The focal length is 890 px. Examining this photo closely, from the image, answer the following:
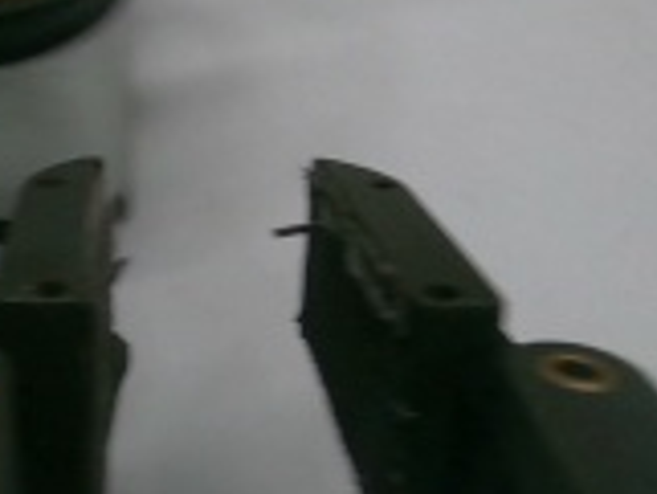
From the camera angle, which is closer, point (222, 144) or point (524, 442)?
point (524, 442)

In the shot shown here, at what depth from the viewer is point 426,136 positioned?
172mm

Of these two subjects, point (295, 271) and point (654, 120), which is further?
point (654, 120)

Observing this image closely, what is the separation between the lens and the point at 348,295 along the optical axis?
3.62 inches

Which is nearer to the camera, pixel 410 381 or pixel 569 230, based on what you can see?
pixel 410 381

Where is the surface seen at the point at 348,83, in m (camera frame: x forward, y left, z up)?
(0.175, -0.003, 0.031)

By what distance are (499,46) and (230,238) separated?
0.074 m

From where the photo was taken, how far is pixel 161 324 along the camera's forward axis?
0.456ft

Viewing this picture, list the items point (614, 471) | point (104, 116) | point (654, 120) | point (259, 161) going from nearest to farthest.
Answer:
point (614, 471) < point (104, 116) < point (259, 161) < point (654, 120)

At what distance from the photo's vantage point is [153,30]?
0.172 m

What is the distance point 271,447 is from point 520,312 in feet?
0.161

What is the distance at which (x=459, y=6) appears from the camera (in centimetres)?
19.3

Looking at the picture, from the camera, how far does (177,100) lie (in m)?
0.164

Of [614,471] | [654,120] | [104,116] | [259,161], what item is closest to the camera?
[614,471]

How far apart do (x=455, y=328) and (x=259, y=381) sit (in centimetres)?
6.3

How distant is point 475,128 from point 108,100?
73 millimetres

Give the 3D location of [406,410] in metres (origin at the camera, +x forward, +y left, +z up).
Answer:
(0.081, -0.006, -0.014)

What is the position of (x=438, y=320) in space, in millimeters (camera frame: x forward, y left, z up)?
(79, -9, -6)

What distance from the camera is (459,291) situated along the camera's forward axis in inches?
3.22

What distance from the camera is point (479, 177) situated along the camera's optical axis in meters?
0.169

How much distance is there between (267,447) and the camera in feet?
0.434

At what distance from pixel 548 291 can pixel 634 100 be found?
0.170 ft
